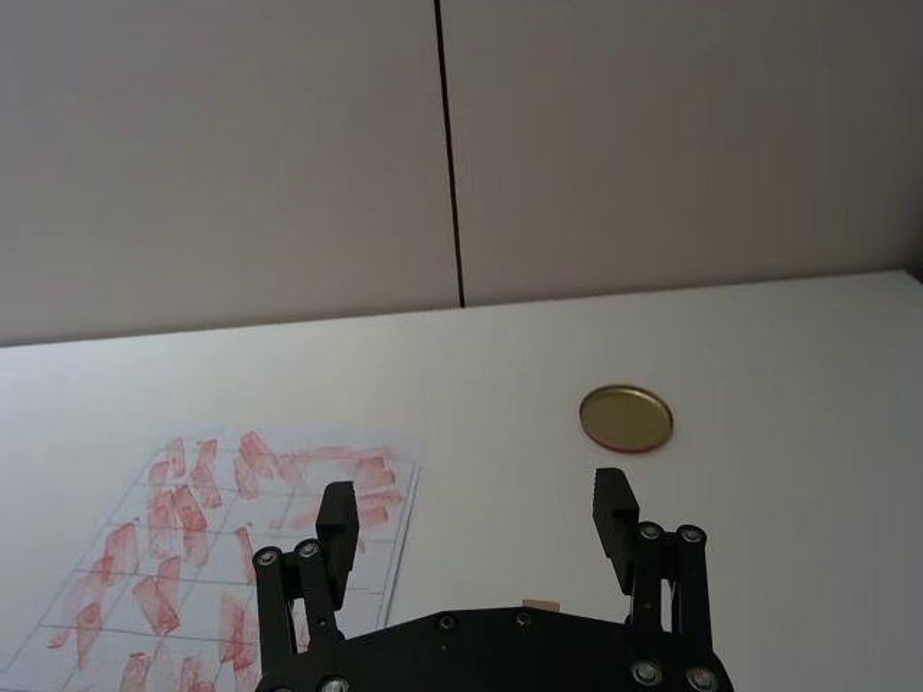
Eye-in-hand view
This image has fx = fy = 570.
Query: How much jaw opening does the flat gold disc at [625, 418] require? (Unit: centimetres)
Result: 6.5 cm.
